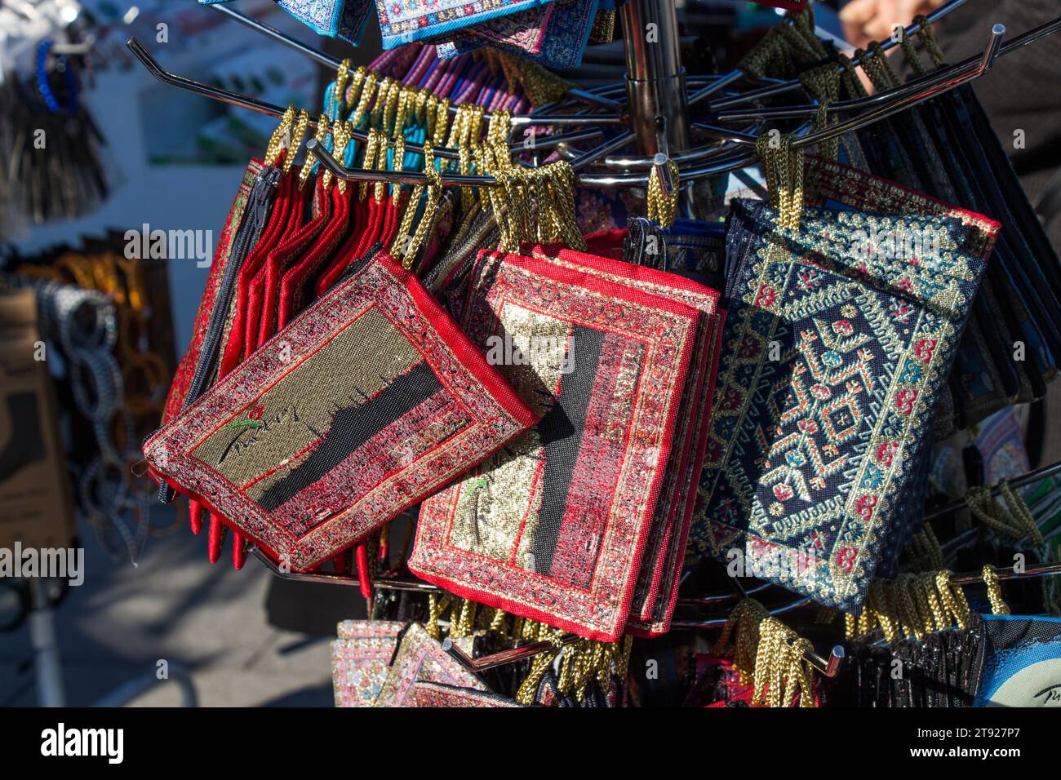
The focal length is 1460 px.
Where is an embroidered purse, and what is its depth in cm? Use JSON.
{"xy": [828, 392], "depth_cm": 50.9}
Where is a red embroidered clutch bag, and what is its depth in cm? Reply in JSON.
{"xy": [342, 422], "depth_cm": 51.1}
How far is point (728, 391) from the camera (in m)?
0.52
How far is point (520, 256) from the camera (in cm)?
50.8
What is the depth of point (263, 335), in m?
0.51
